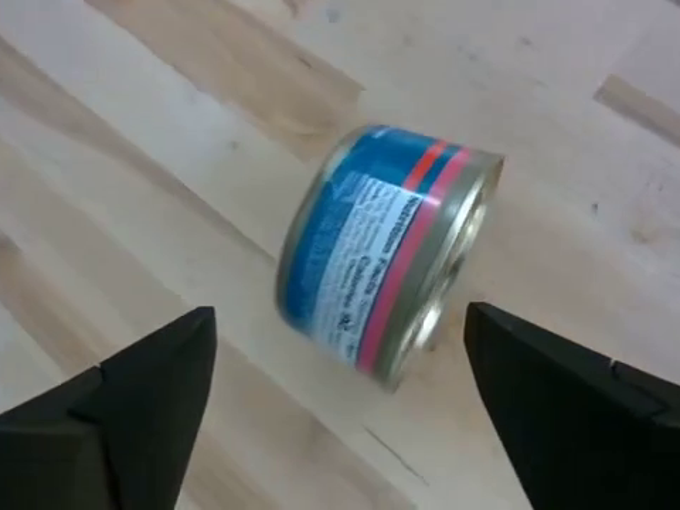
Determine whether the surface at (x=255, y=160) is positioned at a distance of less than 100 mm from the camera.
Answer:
nope
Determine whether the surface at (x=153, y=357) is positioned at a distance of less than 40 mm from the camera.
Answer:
nope
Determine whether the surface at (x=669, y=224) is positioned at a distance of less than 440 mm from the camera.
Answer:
yep
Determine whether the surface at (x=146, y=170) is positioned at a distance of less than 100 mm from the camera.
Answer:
nope
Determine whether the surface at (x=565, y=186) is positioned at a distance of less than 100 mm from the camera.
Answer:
nope
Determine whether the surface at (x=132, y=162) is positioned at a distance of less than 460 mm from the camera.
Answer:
yep
